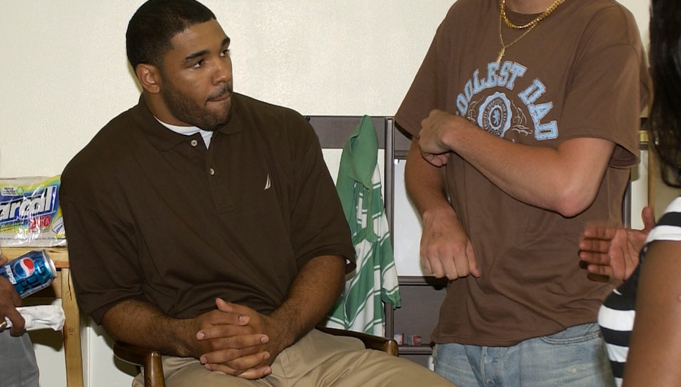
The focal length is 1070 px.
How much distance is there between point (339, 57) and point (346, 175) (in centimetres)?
53

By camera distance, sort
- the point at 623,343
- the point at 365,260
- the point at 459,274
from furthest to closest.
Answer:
the point at 365,260 → the point at 459,274 → the point at 623,343

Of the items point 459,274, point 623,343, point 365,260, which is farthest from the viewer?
point 365,260

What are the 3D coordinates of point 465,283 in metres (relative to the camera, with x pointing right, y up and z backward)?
(0.34, -0.25, -2.97)

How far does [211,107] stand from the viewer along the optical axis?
10.8 ft

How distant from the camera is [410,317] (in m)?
4.17

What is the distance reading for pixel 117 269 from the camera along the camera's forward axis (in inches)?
126

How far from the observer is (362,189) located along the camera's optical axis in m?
3.85

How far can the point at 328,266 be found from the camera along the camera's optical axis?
3.33 metres

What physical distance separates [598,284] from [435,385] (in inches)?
21.5

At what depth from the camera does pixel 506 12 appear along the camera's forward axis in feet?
9.99

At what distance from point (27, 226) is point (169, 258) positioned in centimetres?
77

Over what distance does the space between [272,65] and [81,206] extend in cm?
115

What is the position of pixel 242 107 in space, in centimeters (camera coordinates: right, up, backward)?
(-33, 28, -350)

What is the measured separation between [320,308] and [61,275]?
3.17ft

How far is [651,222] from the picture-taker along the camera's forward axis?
9.05 feet

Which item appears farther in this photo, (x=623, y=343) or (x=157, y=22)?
(x=157, y=22)

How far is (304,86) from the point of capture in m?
4.14

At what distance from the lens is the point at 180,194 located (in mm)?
3270

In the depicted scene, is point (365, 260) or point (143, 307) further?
point (365, 260)

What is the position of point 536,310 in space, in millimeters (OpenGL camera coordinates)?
(507, -302, -2796)

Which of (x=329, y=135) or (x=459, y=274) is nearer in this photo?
(x=459, y=274)

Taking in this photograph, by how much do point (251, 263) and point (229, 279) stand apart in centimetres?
9
